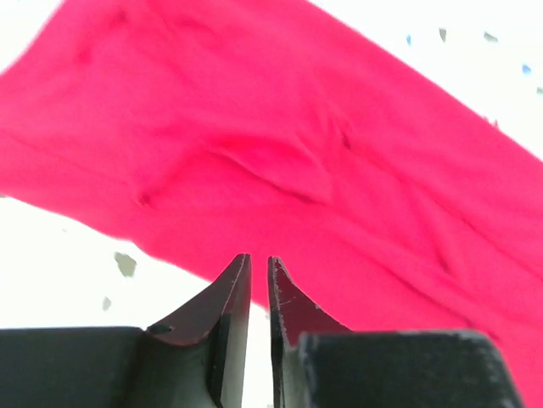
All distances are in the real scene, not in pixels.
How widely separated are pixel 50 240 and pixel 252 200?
152mm

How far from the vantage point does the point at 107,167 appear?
0.244m

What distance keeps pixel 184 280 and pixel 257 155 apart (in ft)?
0.368

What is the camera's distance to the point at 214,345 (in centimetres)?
6.4

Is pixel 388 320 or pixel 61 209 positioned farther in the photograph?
pixel 388 320

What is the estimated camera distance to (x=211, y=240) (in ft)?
0.837

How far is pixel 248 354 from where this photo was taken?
0.260 metres

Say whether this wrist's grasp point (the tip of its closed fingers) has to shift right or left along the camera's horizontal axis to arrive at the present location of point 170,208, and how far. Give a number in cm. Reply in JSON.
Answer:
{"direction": "left", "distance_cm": 7.3}

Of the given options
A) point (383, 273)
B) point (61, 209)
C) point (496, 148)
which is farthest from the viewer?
point (496, 148)

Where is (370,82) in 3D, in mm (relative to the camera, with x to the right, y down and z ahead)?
(79, -104, 278)

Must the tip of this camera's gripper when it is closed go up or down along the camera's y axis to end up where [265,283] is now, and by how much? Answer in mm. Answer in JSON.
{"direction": "down", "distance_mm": 36}

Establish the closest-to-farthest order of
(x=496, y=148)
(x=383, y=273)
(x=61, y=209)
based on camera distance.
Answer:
(x=61, y=209), (x=383, y=273), (x=496, y=148)

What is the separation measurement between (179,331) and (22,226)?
23.8 centimetres

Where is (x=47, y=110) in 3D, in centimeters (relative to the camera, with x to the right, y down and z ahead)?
(-16.9, -7.1, 24.0)

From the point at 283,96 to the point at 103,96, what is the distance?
5.38 inches

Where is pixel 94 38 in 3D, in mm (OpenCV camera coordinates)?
(-135, -124, 243)

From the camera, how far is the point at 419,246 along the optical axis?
281mm

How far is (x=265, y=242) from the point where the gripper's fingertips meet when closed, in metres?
0.114

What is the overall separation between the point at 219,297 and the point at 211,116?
0.629ft

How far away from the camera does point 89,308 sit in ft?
0.801

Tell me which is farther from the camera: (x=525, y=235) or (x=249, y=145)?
(x=525, y=235)

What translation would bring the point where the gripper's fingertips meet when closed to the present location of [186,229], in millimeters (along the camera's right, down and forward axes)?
(-61, -7, 104)

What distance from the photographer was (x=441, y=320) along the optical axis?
0.925 ft

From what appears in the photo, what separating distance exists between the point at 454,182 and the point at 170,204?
24.0 cm

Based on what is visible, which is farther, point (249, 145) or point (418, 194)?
point (418, 194)

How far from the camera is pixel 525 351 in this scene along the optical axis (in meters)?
0.293

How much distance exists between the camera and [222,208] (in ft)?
0.843
